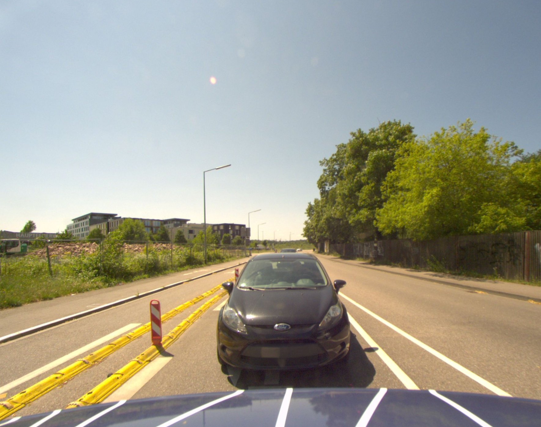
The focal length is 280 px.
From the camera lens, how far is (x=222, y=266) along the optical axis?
81.4 ft

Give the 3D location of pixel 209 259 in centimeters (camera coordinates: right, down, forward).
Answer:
(-584, 457, 2748)

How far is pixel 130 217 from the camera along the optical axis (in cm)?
6828

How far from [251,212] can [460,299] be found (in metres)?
46.7

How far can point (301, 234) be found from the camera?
216 feet

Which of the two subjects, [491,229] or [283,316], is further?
[491,229]

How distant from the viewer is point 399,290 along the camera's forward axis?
1021cm

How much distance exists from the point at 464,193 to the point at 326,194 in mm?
24464

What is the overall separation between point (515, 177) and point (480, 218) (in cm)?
225

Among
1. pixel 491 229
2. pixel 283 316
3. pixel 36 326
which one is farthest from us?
pixel 491 229

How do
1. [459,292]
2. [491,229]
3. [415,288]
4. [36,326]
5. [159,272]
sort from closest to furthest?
[36,326]
[459,292]
[415,288]
[491,229]
[159,272]

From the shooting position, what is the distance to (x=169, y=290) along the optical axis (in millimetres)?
11560

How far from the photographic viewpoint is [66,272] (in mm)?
13457

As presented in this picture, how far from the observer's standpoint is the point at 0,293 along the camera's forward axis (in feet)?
28.1

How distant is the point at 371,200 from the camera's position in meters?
23.7

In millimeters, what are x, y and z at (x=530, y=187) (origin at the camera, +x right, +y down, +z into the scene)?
(12814, -1268, 13043)

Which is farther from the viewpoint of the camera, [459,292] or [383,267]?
[383,267]

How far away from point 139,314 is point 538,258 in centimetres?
1376

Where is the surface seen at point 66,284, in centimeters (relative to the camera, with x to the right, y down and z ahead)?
(-820, 291, 1158)

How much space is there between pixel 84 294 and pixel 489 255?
662 inches

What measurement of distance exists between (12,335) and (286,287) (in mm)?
5570

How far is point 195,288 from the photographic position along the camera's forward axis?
466 inches

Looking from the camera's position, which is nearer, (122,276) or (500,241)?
(500,241)
